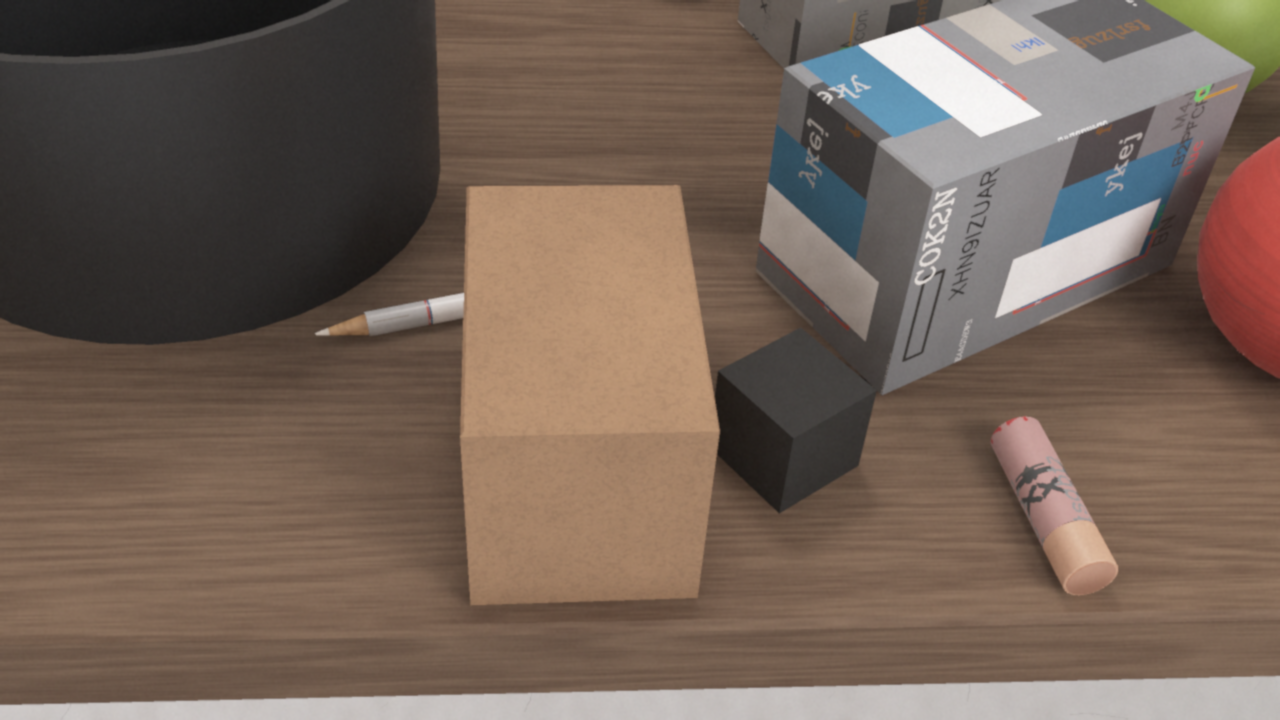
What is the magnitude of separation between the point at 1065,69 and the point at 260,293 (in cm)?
23.8

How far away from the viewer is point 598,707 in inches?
41.48

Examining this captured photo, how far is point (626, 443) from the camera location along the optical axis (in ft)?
0.966

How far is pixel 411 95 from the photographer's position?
400mm

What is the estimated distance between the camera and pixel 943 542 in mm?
354

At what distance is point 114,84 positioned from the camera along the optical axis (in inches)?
13.00

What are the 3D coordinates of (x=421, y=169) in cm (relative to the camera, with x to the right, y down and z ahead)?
(-6.8, -6.0, 42.4)

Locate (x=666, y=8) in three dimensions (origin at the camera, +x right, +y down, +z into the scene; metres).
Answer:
(0.011, -0.142, 0.545)

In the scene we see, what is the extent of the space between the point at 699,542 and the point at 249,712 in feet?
2.665

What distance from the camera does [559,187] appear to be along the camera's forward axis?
353 mm

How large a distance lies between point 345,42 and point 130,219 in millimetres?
74

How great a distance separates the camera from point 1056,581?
34.6 centimetres

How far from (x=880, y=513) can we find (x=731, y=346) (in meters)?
0.073

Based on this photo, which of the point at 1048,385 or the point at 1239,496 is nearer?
the point at 1239,496

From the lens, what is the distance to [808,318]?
41.1cm

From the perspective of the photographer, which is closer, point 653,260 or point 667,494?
point 667,494

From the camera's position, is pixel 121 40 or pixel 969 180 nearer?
pixel 969 180
